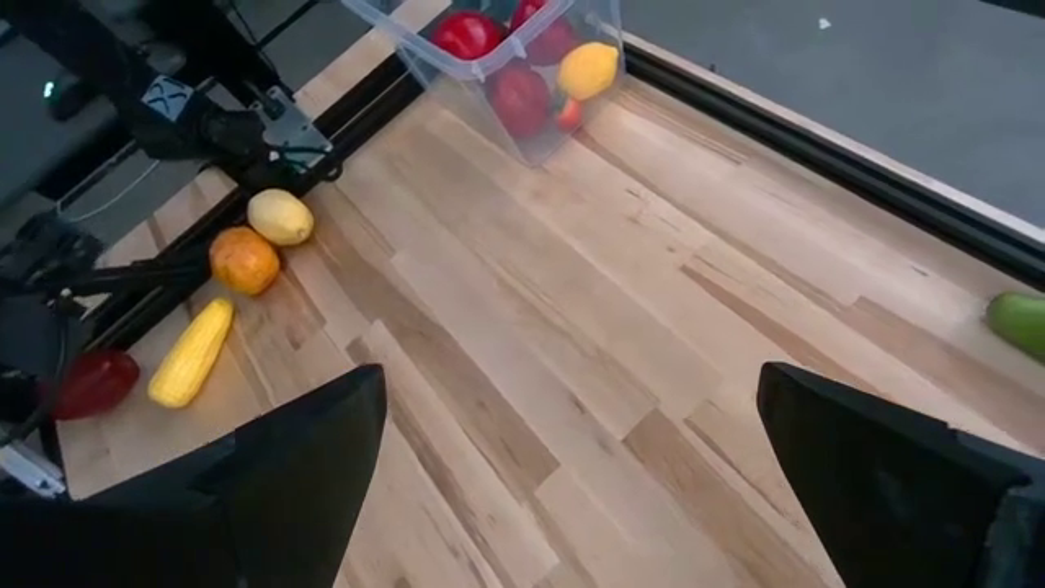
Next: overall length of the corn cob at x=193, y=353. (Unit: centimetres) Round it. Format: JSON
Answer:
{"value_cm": 12}
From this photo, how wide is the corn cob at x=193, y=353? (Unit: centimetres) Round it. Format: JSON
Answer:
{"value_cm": 4}
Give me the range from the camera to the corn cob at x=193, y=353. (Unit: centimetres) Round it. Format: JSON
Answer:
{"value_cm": 53}
